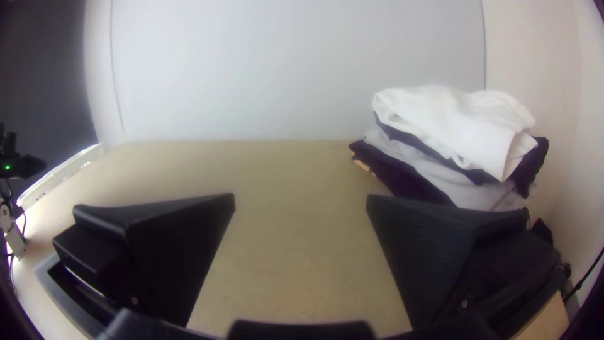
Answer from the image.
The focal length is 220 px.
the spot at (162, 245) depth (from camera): 5 centimeters
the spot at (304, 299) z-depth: 17 centimeters
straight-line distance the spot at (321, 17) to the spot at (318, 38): 7 centimeters
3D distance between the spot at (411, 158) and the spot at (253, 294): 27 centimeters
